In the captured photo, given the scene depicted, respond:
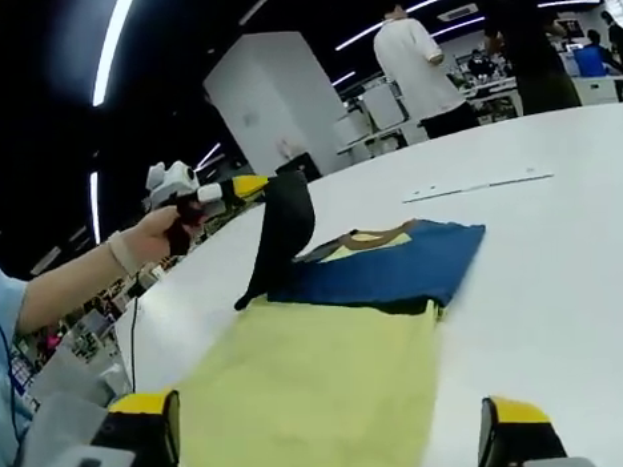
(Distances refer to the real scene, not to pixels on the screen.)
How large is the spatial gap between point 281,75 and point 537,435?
3.283 meters

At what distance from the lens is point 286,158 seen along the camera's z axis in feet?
9.822

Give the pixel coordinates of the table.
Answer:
[603, 218]

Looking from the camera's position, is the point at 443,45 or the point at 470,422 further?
the point at 443,45

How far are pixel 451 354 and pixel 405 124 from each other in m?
2.326

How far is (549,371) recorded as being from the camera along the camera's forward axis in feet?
0.382

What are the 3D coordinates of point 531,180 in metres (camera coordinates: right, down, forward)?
(0.347, -0.097, 0.341)

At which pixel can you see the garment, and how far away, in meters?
(397, 258), 0.341 meters

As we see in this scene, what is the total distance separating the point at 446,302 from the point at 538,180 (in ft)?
0.979

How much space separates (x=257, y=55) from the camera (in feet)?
8.469

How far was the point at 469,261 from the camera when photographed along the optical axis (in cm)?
26.4

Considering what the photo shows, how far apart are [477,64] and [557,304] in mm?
6034

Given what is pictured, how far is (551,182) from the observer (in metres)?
0.302

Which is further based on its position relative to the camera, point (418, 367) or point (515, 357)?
point (418, 367)

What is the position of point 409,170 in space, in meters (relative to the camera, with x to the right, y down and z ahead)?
(0.268, -0.178, 0.733)

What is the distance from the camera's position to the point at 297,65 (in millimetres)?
2913

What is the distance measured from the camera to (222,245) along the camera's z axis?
122.1 centimetres

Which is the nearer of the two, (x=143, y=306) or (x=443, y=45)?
(x=143, y=306)

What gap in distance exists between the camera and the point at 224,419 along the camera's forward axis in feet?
0.773
